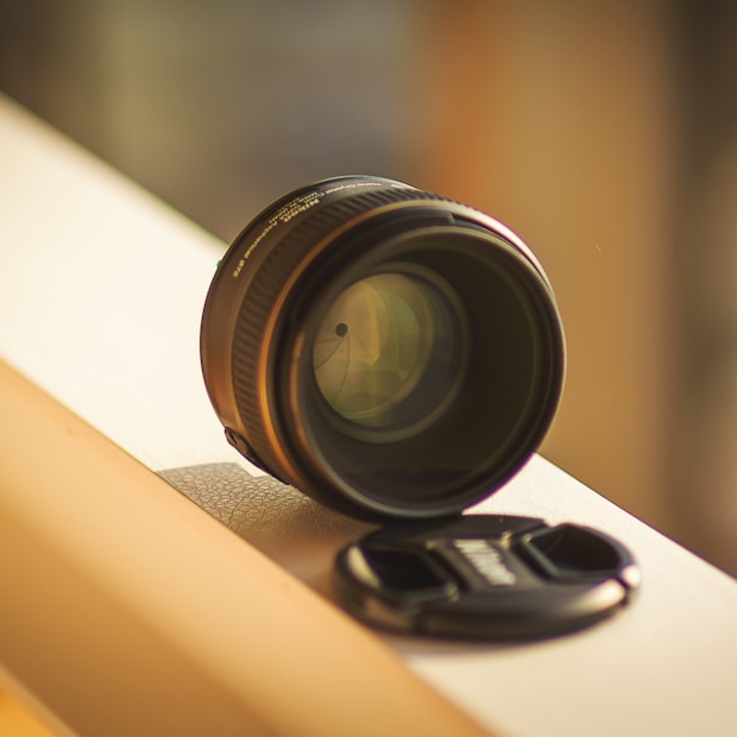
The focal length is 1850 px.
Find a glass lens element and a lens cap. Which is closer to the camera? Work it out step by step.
Glass lens element: at (386, 351), depth ≈ 39.5 cm
Lens cap: at (484, 577), depth ≈ 35.2 cm
Depths: 35.2 < 39.5
Closer to the camera: lens cap
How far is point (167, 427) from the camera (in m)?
0.431
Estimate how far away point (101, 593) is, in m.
0.417
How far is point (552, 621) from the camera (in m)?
0.344
